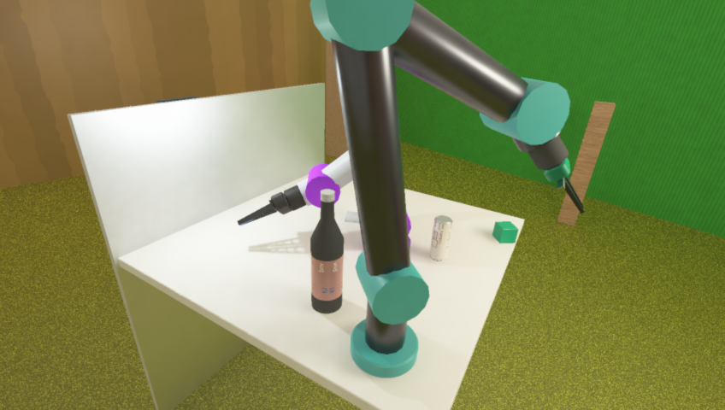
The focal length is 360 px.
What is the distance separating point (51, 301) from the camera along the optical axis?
181.8cm

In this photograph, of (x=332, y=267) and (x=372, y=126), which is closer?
(x=372, y=126)

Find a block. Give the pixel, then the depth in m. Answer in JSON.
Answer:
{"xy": [505, 232], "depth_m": 1.173}

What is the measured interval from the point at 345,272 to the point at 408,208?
0.49 metres

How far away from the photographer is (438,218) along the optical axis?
1.04 m

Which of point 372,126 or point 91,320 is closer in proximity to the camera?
point 372,126

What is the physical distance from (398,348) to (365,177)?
0.38 m

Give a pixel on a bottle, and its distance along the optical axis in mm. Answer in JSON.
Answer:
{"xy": [327, 259], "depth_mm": 785}

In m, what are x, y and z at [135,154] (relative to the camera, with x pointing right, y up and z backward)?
(-0.626, 0.140, -0.983)

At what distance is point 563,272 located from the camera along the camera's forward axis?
2.28 metres

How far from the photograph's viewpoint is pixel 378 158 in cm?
52.2

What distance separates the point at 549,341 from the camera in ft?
5.70

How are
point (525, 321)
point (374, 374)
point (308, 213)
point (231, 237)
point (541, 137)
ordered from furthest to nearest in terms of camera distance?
point (525, 321)
point (308, 213)
point (231, 237)
point (374, 374)
point (541, 137)

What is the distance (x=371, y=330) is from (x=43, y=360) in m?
1.64

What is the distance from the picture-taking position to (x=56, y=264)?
2.10 metres

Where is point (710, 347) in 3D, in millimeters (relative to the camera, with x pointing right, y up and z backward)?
(1709, -700, -1751)

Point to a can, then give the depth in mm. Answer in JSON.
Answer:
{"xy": [440, 237], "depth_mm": 1038}

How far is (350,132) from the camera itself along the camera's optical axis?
0.52 meters

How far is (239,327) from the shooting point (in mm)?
799

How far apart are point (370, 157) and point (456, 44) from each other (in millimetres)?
203
